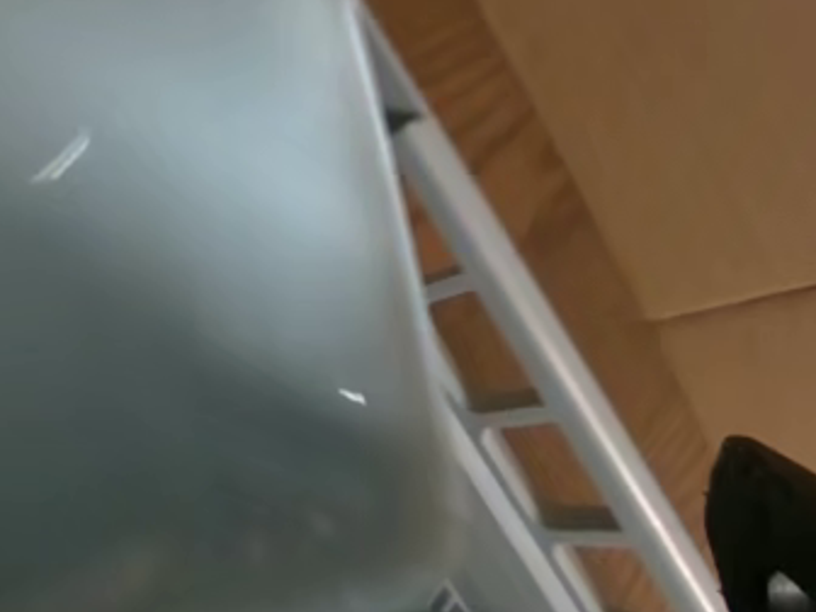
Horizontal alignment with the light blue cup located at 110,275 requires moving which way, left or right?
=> Left
